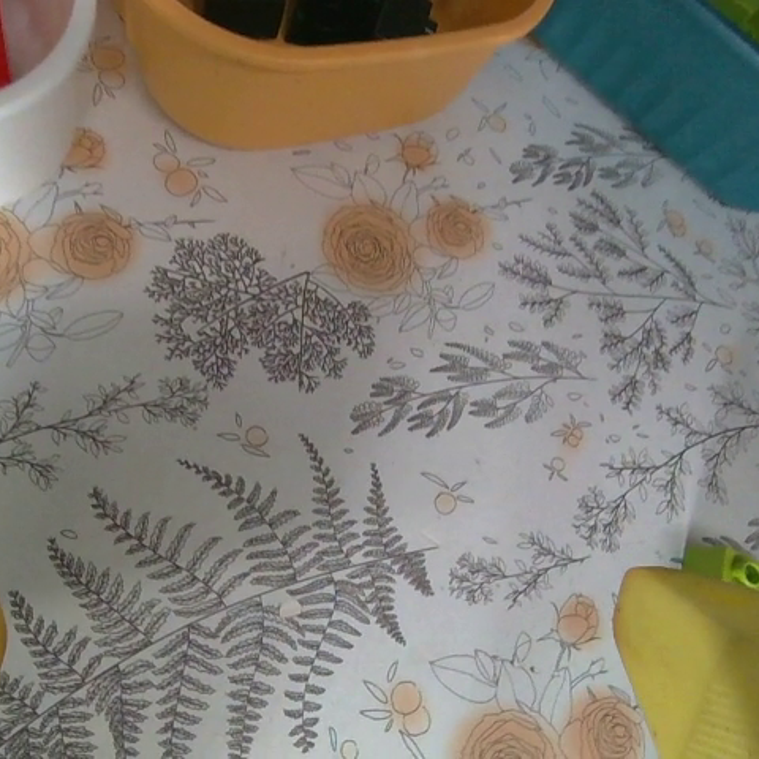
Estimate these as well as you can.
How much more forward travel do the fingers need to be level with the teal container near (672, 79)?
Around 22.9 centimeters forward.
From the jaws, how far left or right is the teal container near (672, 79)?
About 16.2 centimeters to the right.
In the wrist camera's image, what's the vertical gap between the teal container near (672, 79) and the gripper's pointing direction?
Nudge it 7.4 centimeters up.
